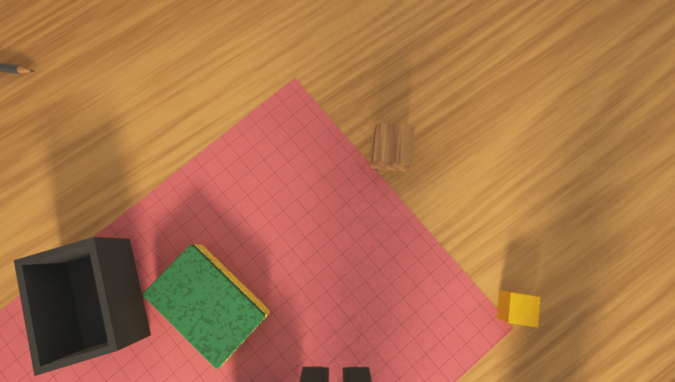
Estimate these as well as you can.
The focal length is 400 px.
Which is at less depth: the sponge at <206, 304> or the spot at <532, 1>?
the sponge at <206, 304>
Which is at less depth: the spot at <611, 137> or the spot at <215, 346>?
the spot at <215, 346>
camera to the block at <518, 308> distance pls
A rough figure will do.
34 centimeters
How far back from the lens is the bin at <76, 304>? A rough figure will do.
36 centimeters
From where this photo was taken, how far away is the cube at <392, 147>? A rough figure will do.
35 centimeters
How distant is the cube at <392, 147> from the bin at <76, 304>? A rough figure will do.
32 centimeters
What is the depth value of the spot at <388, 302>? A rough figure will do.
37 centimeters
